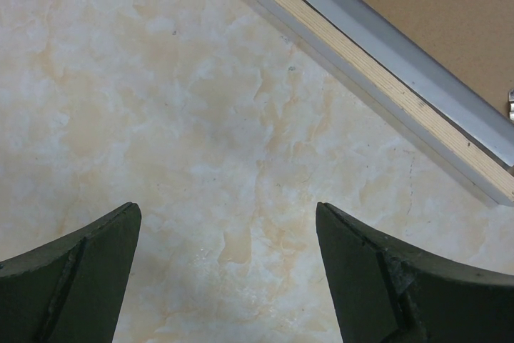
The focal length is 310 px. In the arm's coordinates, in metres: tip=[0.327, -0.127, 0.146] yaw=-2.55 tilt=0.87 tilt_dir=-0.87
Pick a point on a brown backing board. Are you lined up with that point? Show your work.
Brown backing board: at (468, 31)
Where the gripper would land if it went straight down: (245, 192)
Offset right in the picture ≈ 0.177 m
Offset up in the picture ≈ 0.129 m
Picture right, in the arm's axes = (cos(yaw), sin(yaw)) = (cos(-2.55), sin(-2.55)) = (-0.830, -0.558)
Picture up, in the arm's axes = (-sin(yaw), cos(yaw)) = (0.558, -0.830)
Move = offset right * picture right + offset up * picture up = 0.177 * (-0.830, -0.558) + 0.129 * (0.558, -0.830) = (-0.075, -0.206) m
New position = tip + move = (0.327, -0.127) + (-0.075, -0.206) = (0.252, -0.333) m
Distance to move = sqrt((-0.075)^2 + (-0.206)^2) = 0.219 m
Lined up (within 0.02 m)? 0.219 >= 0.02, so no
